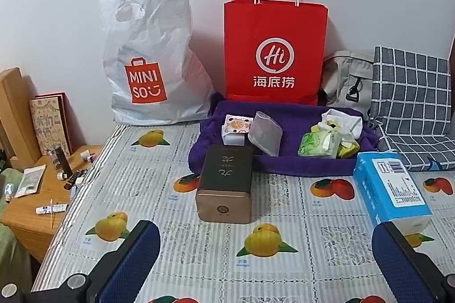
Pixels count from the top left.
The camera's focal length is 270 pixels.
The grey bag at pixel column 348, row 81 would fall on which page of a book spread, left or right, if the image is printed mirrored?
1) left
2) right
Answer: 1
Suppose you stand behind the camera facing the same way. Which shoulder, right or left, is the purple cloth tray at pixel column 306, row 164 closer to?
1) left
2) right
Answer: 2
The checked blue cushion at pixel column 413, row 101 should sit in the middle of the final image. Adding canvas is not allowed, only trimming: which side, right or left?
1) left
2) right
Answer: 1
